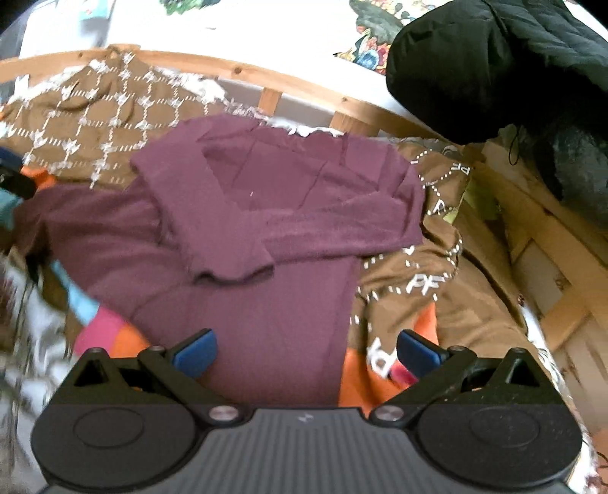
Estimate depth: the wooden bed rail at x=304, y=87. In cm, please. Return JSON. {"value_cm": 59.6}
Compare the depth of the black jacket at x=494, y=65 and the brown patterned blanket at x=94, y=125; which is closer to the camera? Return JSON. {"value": "black jacket"}
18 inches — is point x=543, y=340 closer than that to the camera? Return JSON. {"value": true}
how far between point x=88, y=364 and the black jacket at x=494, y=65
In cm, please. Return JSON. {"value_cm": 51.0}
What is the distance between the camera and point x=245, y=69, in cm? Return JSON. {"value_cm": 58.2}
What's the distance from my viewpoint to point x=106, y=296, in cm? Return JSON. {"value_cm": 16.3}
